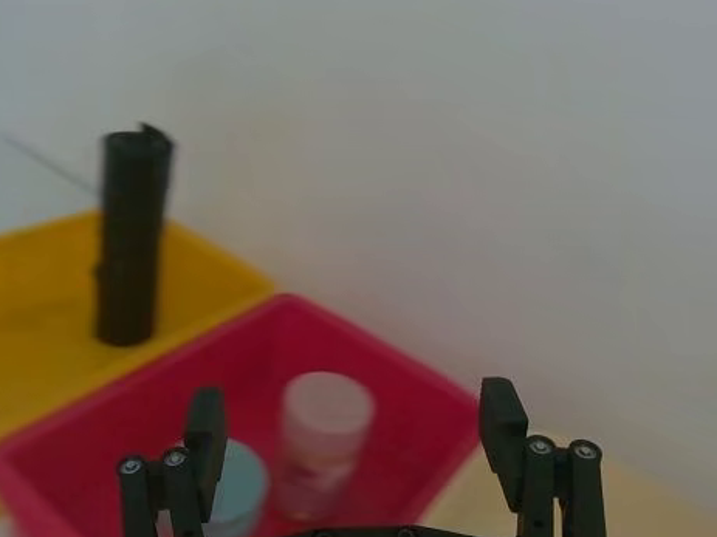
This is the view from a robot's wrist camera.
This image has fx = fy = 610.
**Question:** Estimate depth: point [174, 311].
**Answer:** That's 50.8 cm.

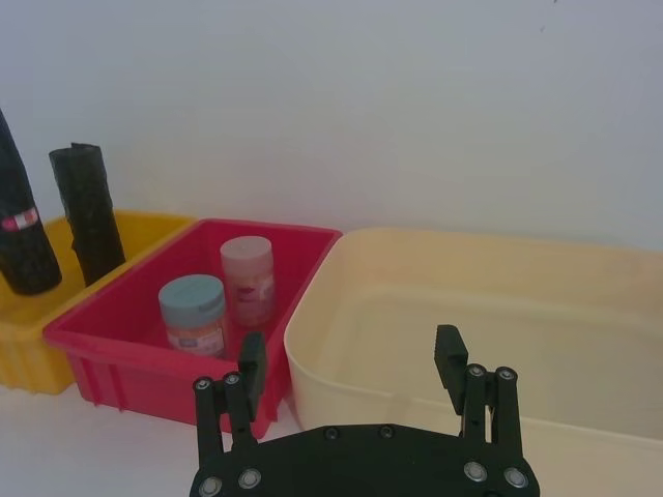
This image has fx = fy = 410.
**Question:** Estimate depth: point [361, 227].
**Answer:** That's 53.0 cm.

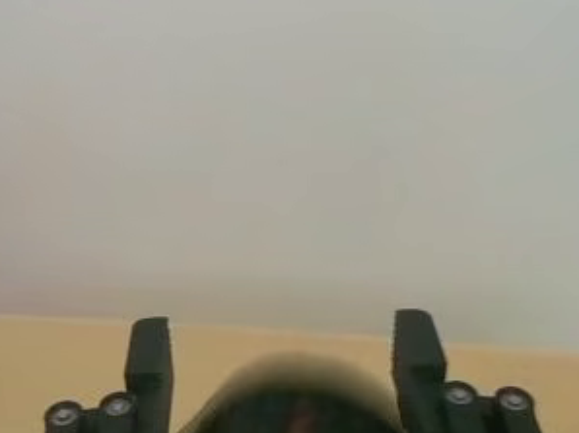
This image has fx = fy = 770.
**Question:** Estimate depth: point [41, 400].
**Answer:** That's 37.1 cm.

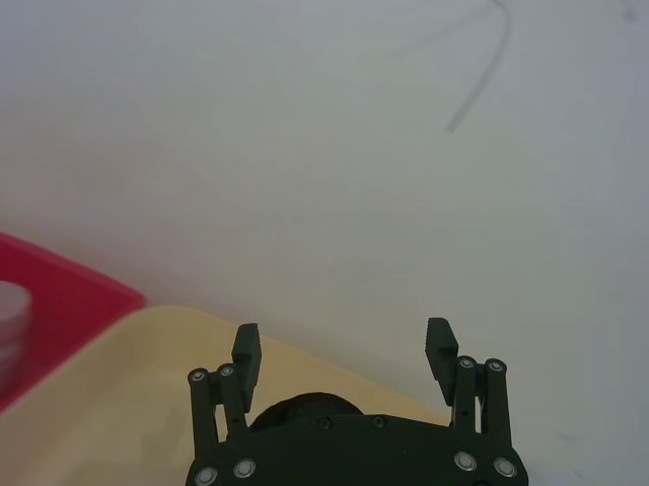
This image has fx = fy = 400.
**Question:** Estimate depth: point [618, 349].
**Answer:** That's 38.5 cm.

